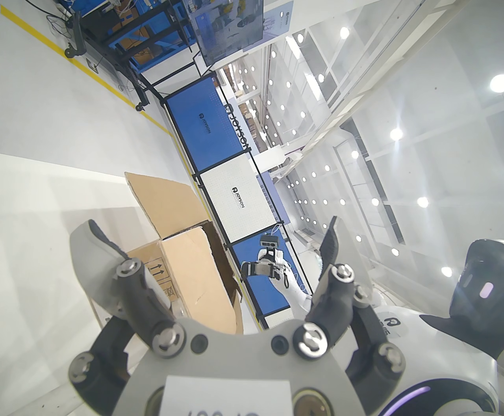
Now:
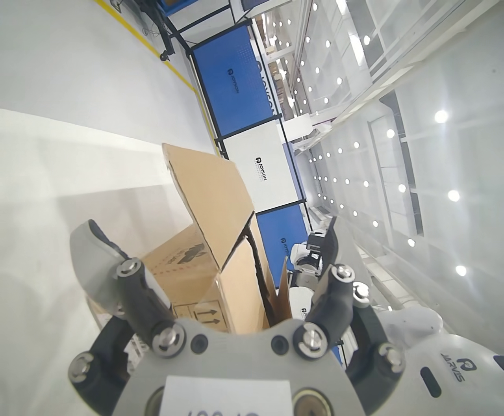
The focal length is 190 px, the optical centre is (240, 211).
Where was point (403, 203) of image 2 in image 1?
[380, 215]
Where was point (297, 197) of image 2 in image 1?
[275, 220]
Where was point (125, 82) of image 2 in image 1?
[107, 131]
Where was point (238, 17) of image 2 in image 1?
[202, 71]
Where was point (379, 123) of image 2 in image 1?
[343, 147]
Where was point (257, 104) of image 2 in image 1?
[228, 141]
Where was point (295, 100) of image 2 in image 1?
[267, 134]
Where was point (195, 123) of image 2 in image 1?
[175, 161]
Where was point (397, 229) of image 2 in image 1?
[380, 241]
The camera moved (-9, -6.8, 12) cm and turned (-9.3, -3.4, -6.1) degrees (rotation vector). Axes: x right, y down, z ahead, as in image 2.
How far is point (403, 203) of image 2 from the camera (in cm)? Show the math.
Same point in image 1: (380, 215)
Lens distortion: too large to triangulate
Depth by eye ≈ 467.2 cm
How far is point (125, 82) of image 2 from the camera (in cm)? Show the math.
Same point in image 1: (107, 131)
Lens distortion: too large to triangulate
Depth by eye ≈ 135.0 cm
